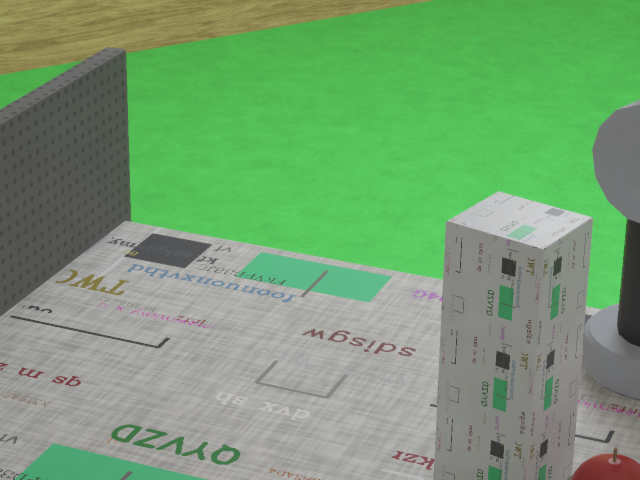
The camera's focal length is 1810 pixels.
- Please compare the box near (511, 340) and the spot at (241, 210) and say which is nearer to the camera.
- the box near (511, 340)
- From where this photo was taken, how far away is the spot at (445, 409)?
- 1.30 meters
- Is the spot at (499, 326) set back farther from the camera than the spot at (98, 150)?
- no
